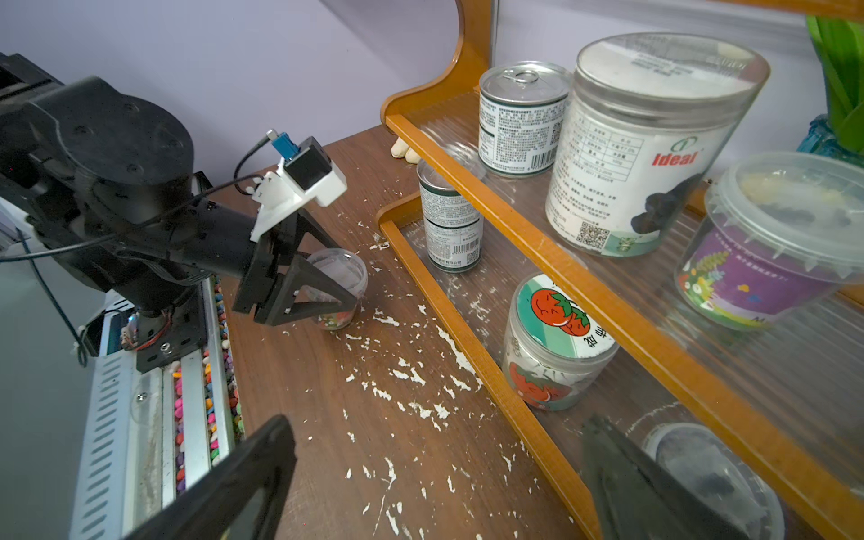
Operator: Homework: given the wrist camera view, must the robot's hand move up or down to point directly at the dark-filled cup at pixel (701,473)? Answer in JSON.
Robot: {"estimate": "down"}
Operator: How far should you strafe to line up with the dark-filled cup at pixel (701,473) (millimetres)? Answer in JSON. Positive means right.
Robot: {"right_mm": 166}
